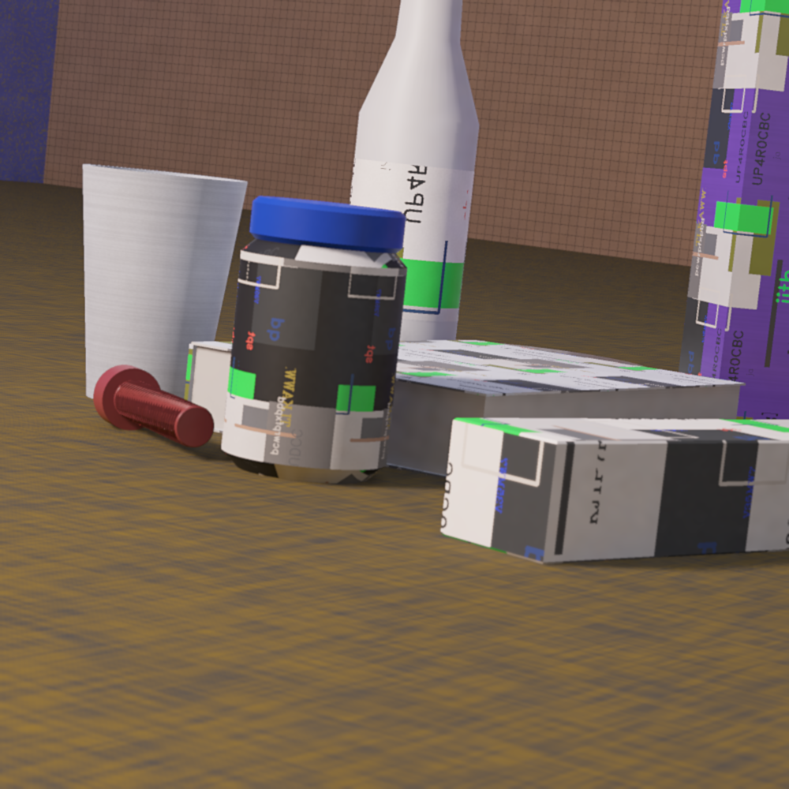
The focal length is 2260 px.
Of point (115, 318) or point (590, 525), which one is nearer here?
point (590, 525)

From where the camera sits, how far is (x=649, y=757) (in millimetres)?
466

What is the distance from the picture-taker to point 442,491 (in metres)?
0.82

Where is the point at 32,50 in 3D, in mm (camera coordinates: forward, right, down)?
(4258, -683, -650)

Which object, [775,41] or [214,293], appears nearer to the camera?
[214,293]

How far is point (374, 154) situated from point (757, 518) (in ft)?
1.35

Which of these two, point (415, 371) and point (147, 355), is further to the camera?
point (147, 355)

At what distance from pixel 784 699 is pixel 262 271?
1.045 ft

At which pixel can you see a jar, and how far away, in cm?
[315,341], 79.1 cm

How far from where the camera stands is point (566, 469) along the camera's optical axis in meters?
0.68

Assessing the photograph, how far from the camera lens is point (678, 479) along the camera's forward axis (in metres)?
0.72

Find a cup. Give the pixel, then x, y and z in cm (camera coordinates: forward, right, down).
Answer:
[155,267], at (95.7, -10.2, -5.4)

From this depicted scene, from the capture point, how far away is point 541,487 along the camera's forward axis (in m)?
0.68

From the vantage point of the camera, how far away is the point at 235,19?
4.06 meters

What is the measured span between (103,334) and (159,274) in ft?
0.12

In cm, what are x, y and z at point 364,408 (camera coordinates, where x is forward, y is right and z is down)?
(80.1, -1.1, 0.5)

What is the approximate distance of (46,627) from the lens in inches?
20.73

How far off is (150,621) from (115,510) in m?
0.16

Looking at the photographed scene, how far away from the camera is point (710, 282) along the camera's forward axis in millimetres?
1095
